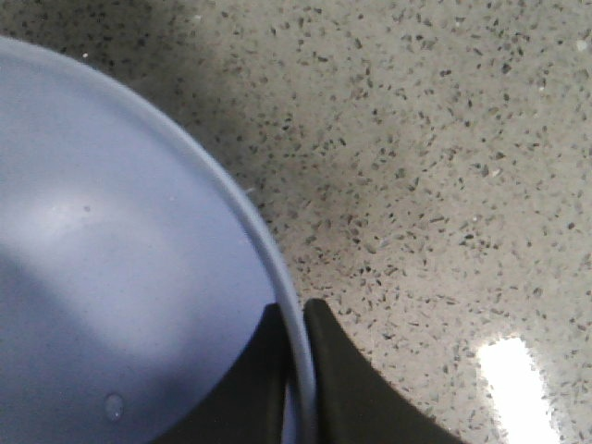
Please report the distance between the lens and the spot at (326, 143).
Approximately 15.7 cm.
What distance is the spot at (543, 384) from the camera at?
Approximately 15.8 cm.
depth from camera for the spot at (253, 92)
Approximately 15.8 cm.
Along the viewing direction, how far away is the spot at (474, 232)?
Approximately 15.6 cm.
